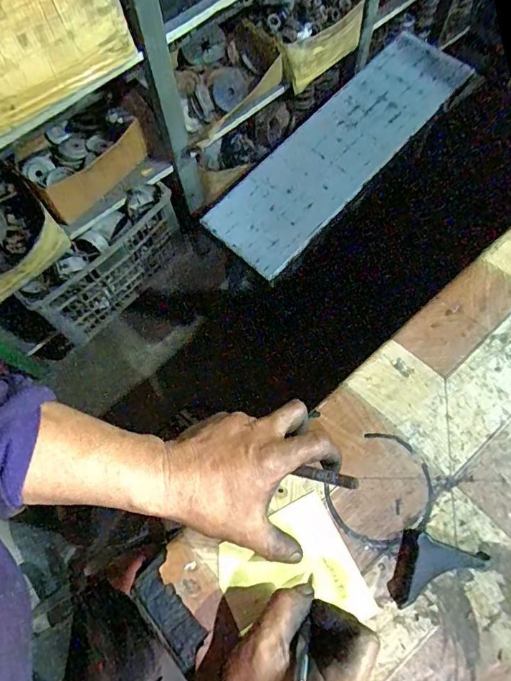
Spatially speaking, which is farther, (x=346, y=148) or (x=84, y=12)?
(x=346, y=148)

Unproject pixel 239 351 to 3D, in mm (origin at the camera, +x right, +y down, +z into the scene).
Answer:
(-49, 34, 1343)

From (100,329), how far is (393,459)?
0.986 m

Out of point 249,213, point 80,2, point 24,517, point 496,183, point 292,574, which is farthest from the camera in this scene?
point 496,183

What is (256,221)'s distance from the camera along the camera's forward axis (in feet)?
2.945

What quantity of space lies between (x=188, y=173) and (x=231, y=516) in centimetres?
93.4

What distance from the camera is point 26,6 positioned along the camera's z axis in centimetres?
57.0

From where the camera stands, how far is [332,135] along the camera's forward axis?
96.3cm

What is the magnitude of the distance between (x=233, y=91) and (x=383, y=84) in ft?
1.134

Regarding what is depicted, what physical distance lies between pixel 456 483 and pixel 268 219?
25.94 inches

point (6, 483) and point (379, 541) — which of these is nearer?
point (6, 483)

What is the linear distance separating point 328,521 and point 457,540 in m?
0.106

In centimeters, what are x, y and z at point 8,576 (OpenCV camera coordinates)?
(-18.8, 18.0, 32.8)

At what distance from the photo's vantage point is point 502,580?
0.355 m

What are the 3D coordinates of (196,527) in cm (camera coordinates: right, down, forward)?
(-4.4, 13.9, 32.4)

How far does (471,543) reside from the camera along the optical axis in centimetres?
36.2

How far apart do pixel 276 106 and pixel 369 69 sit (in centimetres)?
23.3

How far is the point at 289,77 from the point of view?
3.453 ft

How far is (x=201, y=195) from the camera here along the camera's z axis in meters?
1.155

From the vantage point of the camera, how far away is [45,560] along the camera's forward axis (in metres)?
0.456

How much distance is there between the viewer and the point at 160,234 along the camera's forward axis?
1056 mm

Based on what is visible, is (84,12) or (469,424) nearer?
(469,424)

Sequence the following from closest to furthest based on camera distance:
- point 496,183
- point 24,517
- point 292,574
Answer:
point 292,574 → point 24,517 → point 496,183
